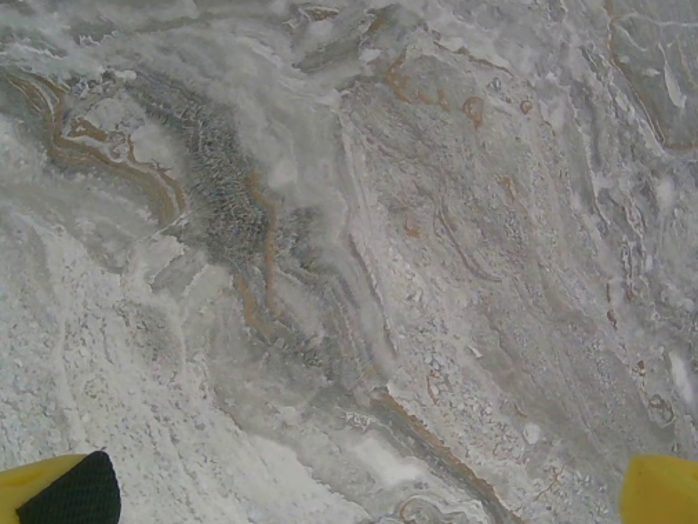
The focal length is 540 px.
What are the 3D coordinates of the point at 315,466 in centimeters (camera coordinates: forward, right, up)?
(22.8, -1.4, -8.8)

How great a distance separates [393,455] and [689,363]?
0.661 ft

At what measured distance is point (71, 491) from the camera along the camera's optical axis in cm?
8.0

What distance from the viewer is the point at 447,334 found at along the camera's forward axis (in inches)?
10.21

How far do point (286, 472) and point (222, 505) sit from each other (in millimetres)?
28

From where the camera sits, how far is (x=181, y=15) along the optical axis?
230 millimetres

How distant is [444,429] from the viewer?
25.3 centimetres

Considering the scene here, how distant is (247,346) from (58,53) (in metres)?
0.136

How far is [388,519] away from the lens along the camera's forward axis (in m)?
0.237

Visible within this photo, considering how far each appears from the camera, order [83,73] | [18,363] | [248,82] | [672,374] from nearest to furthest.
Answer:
1. [18,363]
2. [83,73]
3. [248,82]
4. [672,374]

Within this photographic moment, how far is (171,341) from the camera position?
0.214 m

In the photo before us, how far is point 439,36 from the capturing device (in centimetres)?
27.8

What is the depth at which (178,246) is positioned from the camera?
0.718 ft

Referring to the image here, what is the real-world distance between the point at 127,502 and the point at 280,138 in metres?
0.159

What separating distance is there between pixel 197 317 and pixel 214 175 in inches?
2.33

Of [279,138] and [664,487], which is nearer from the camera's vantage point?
[664,487]

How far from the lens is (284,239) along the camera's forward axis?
23.5cm

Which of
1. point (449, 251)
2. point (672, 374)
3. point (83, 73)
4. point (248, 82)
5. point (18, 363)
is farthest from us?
point (672, 374)

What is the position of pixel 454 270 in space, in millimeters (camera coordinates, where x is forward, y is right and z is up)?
(265, 52, -5)

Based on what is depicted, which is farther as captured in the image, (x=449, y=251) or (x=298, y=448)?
(x=449, y=251)

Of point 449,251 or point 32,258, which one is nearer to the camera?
point 32,258

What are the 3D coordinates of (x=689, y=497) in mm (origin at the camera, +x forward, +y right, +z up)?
(72, 47, -32)

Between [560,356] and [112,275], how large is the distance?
22.1 cm
